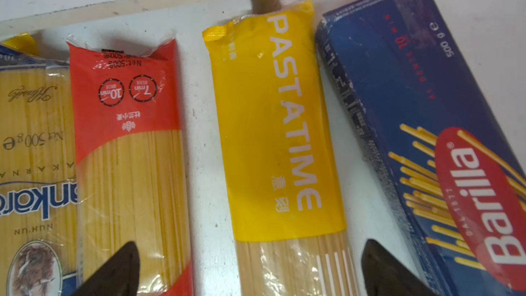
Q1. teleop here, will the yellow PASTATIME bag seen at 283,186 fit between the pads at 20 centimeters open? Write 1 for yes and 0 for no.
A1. 1

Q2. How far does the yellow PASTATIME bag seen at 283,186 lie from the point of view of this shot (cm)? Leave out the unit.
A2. 16.7

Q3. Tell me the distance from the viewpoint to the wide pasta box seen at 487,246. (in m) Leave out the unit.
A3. 0.132

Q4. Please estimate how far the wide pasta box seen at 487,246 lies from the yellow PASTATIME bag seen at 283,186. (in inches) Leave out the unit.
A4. 4.4

